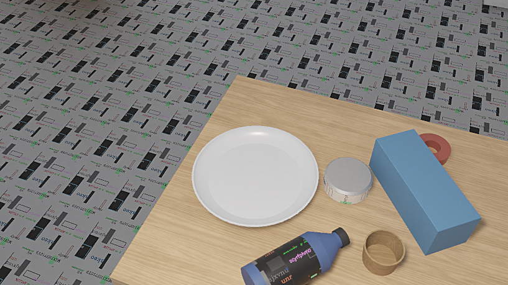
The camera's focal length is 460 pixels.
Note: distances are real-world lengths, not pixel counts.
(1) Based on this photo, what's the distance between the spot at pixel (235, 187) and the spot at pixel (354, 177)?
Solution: 21.0cm.
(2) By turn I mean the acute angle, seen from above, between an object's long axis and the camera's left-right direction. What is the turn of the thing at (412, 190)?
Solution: 72°.
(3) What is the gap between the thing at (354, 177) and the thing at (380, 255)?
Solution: 7.6cm.
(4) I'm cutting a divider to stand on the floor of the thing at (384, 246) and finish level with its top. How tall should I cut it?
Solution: 3.8cm.
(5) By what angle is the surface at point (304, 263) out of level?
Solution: 33°.
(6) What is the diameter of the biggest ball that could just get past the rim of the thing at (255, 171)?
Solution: 21.9cm.
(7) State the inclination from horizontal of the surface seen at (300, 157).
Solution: 31°.
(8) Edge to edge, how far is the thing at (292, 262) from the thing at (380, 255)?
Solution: 2.1cm.
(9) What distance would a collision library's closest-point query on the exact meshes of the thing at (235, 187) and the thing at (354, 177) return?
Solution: 0.9cm.
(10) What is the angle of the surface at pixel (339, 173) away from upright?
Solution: 90°.
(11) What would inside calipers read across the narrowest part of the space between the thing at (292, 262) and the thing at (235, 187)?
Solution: 4.2cm.
